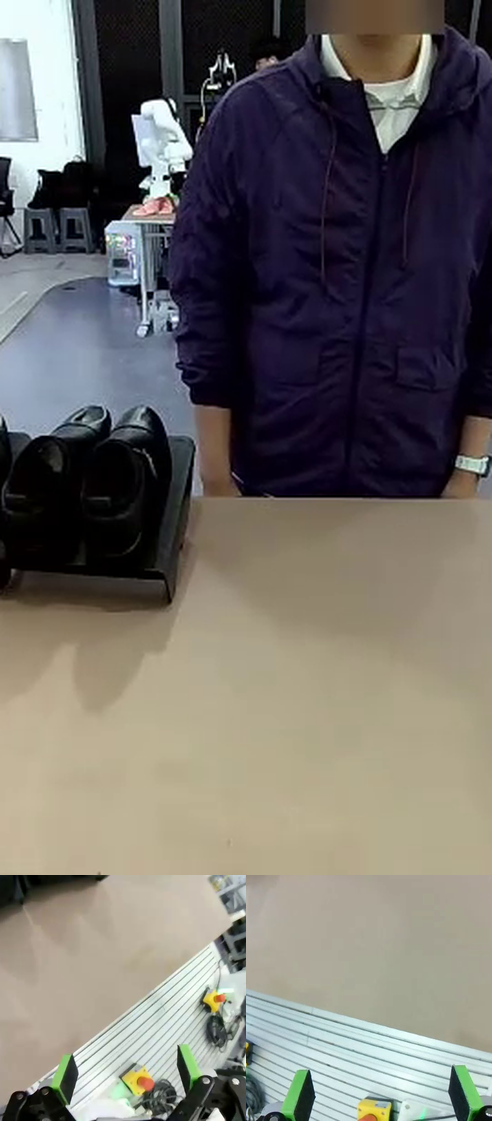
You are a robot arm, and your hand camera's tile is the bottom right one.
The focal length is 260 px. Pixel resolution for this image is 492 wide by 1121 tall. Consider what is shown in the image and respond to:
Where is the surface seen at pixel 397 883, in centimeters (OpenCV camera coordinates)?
(4.9, -20.8, 43.3)

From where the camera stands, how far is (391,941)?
1.451ft

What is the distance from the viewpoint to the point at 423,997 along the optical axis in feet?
1.387

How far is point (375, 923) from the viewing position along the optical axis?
17.83 inches

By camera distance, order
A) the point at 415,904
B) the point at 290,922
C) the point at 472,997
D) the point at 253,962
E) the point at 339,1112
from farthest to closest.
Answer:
the point at 339,1112 > the point at 253,962 > the point at 290,922 > the point at 415,904 > the point at 472,997

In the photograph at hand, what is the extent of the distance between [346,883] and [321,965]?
16.9cm

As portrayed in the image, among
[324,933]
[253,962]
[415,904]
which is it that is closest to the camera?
[415,904]

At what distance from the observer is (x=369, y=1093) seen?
618 millimetres

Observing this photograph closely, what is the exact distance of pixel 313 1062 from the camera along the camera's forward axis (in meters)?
0.683

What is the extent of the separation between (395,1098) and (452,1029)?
276 mm

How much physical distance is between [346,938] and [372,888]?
10.6 centimetres

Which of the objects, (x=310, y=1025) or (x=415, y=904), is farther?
(x=310, y=1025)

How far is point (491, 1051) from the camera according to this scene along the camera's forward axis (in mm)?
380

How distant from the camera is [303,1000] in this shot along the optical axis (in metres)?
0.520

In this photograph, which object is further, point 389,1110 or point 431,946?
point 389,1110

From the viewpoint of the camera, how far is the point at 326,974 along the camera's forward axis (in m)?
0.496

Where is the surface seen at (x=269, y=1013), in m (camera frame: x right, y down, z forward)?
(-0.303, 0.048, 0.745)

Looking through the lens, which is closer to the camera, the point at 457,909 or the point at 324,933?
the point at 457,909

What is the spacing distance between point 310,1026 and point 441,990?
1.313 feet

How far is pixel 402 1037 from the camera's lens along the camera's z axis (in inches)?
22.89

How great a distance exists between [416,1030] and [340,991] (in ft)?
0.524

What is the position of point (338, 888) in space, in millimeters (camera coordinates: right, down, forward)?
(-62, -219, 481)

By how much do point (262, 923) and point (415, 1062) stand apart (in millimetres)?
487
